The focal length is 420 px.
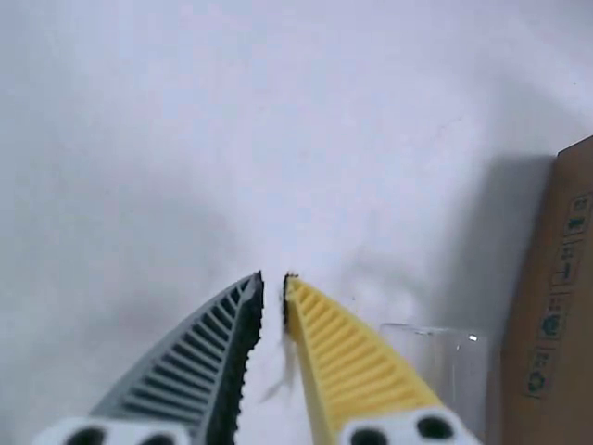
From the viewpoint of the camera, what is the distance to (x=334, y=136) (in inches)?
7.19

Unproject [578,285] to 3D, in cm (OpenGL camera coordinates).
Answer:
(10.3, -2.3, -15.5)

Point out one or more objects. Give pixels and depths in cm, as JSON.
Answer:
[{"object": "box", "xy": [556, 307], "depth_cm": 16.1}]

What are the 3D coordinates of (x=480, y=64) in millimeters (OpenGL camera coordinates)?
(89, 77, -204)

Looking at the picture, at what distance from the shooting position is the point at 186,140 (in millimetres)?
171

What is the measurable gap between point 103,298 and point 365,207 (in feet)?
0.357

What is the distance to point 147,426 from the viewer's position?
0.247ft

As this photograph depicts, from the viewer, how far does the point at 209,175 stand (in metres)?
0.170

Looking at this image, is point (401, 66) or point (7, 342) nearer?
point (7, 342)

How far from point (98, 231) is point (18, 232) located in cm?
2.7

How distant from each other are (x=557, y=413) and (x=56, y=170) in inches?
7.88

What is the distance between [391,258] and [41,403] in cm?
14.0

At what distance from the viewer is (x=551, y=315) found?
161 mm

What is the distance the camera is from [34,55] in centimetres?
16.8

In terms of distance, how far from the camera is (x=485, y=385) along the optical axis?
0.171 meters

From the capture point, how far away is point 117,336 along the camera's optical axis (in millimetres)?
151

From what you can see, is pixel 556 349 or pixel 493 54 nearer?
pixel 556 349
